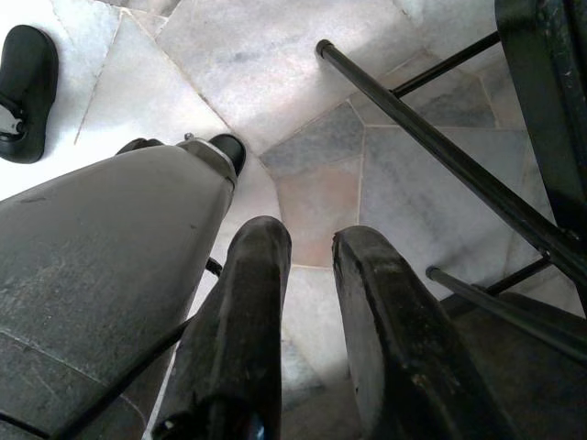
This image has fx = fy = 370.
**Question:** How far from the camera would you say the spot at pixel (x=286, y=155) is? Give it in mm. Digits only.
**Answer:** 623

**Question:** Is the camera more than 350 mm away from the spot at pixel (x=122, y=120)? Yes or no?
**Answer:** yes

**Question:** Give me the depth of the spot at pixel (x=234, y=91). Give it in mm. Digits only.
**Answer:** 590

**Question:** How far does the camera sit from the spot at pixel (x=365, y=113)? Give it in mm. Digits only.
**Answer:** 615

